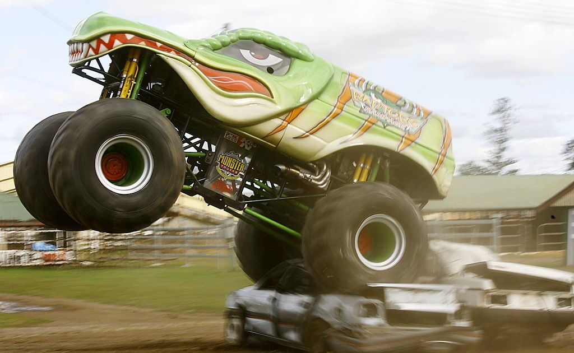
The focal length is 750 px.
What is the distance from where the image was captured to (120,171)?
6.95m

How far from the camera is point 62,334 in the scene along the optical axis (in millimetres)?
10703

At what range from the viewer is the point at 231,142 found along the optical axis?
792 centimetres

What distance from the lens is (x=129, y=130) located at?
6703 millimetres

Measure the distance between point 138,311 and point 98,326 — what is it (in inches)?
75.9

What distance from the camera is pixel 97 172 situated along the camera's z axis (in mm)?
6621

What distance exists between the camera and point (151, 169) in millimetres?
6816

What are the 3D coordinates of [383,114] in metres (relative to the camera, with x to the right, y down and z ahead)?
(1.09, -0.70, 8.41)

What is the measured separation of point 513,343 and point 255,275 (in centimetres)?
366

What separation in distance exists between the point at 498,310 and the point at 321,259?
177cm

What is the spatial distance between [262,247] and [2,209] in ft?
59.3

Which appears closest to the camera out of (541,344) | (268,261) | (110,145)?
(110,145)

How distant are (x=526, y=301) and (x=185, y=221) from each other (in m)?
27.5

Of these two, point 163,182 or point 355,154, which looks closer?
point 163,182

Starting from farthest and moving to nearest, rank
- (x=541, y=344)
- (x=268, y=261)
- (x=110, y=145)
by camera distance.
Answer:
(x=268, y=261)
(x=541, y=344)
(x=110, y=145)

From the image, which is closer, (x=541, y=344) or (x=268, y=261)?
(x=541, y=344)

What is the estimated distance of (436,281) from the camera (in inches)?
298

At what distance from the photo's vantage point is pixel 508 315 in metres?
7.29

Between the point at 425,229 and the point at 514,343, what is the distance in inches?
63.3

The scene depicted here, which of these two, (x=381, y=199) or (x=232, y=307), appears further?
(x=232, y=307)

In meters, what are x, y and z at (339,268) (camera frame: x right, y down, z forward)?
(0.52, 0.89, 7.27)

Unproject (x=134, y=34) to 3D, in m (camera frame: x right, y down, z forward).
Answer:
(-1.45, -1.35, 7.09)

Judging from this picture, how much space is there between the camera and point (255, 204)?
8531mm
